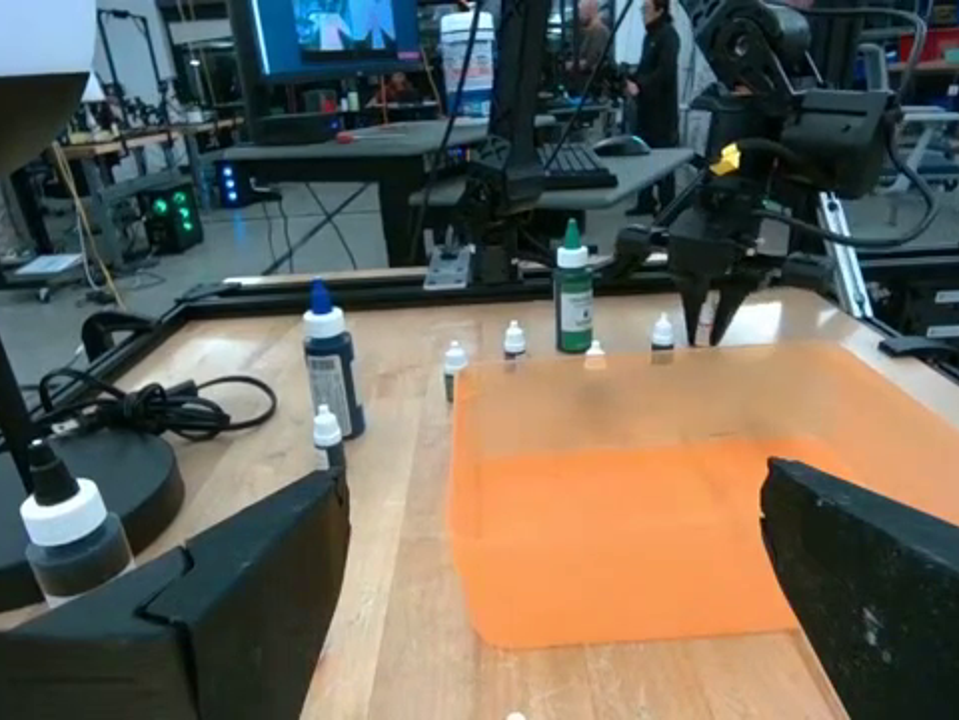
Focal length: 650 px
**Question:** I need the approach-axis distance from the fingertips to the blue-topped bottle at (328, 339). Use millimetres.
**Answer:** 329mm forward.

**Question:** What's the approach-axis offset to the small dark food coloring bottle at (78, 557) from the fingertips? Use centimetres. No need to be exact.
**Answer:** Still 11cm.

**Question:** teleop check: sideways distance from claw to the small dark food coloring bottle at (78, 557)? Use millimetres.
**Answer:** From here, 168mm to the left.

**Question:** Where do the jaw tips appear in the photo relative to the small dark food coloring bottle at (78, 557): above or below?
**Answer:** The jaw tips appear above the small dark food coloring bottle at (78, 557) in the photo.

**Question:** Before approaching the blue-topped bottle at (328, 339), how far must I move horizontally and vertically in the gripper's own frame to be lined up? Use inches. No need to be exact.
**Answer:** Move 5in to the left and 3in down.

